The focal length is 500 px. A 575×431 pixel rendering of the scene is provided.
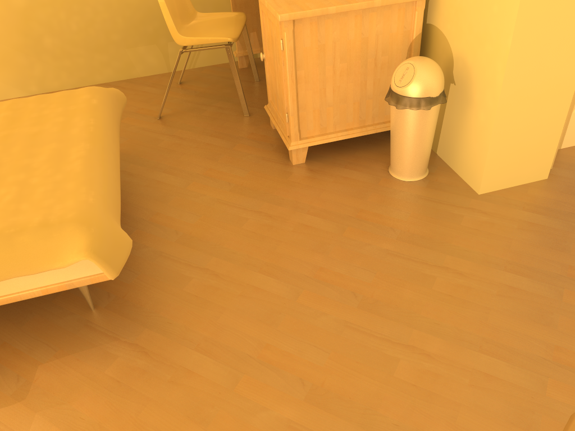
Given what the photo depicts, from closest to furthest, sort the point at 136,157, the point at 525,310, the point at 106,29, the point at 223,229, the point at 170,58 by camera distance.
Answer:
1. the point at 525,310
2. the point at 223,229
3. the point at 136,157
4. the point at 106,29
5. the point at 170,58

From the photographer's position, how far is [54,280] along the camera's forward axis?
5.16 ft

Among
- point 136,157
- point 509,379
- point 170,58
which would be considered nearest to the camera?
point 509,379

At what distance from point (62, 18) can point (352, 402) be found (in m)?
2.91

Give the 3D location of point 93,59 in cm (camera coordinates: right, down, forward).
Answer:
(-128, -103, 329)

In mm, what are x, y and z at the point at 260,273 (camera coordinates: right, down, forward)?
(-101, 214, 1855)

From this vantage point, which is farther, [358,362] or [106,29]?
[106,29]

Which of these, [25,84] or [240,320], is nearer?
[240,320]

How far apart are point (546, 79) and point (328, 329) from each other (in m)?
1.25

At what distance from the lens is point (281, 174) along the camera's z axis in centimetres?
237

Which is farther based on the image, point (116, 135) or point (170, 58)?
point (170, 58)

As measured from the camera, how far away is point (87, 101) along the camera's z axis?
214 centimetres

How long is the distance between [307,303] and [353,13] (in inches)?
48.2

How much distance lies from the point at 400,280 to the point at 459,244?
1.01ft

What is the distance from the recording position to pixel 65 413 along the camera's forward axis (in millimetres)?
1450

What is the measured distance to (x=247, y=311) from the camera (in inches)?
67.4

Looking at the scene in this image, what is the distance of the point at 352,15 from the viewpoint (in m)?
2.09

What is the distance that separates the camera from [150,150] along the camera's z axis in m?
2.63

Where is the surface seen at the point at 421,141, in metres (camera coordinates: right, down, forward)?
(0.57, -0.32, 2.13)

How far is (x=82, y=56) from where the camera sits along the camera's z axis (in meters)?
3.27

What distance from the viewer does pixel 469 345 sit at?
154cm

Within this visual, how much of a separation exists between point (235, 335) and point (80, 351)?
51 cm

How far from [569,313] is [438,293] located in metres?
0.41
